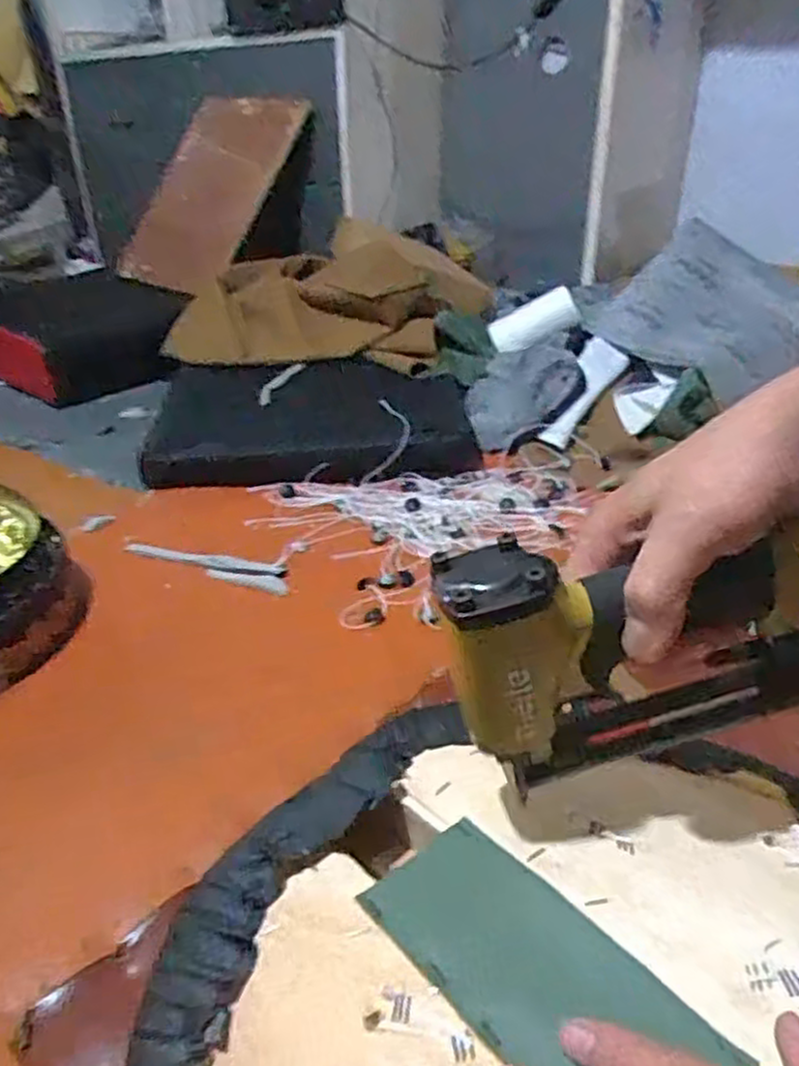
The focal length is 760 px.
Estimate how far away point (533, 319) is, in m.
1.139
